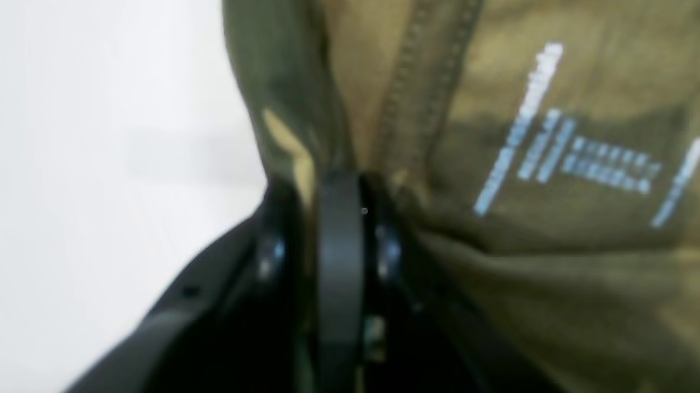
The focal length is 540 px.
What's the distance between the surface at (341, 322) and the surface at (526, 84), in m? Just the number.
0.077

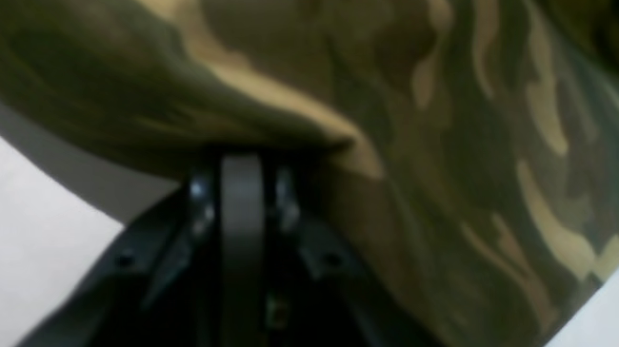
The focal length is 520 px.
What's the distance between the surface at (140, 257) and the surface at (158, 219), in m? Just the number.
0.012

